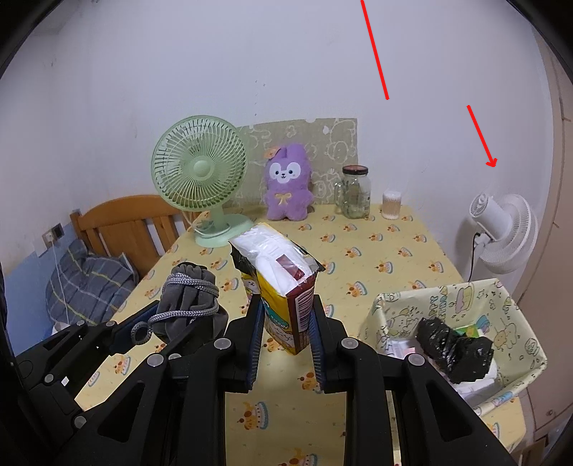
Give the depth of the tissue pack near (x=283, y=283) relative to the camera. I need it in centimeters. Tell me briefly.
About 8.8 cm.
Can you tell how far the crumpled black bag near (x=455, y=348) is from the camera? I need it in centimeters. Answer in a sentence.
That's 16.0 cm.
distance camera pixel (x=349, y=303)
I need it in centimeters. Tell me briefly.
Looks like 33.7 cm.
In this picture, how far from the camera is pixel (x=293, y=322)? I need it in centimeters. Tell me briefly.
Roughly 9.9 cm.
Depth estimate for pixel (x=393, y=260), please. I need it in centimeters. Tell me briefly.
About 41.5 cm from the camera.
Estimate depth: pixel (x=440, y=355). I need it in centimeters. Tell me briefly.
About 16.8 cm.
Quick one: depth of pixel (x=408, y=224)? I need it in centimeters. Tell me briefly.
Depth: 53.4 cm.
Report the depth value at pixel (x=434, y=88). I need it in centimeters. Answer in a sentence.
Pixel (x=434, y=88) sits about 43.8 cm away.
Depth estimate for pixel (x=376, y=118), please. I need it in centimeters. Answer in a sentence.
The depth is 53.7 cm.
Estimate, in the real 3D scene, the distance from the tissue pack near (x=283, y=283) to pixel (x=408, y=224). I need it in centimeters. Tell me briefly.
56.4 cm or so.
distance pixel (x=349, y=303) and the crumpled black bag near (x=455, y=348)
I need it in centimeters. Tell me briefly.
Roughly 19.2 cm in a straight line.
